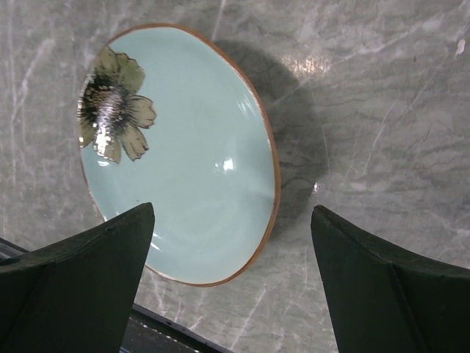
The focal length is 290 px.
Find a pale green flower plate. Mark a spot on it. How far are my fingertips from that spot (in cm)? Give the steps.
Where the fingertips would meet: pixel (230, 210), depth ≈ 14.9 cm
Pale green flower plate: pixel (175, 130), depth ≈ 22.1 cm
Forward = object depth - fingertip depth = 22.1 - 14.9 = 7.2 cm
Right of the fingertips ≈ -4.5 cm
Down from the fingertips ≈ -5.2 cm
Total distance = sqrt(forward^2 + right^2 + down^2) = sqrt(7.2^2 + (-4.5)^2 + (-5.2)^2) = 10.0 cm
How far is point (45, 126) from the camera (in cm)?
36.4
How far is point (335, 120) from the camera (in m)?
0.195
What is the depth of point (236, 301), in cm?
27.7
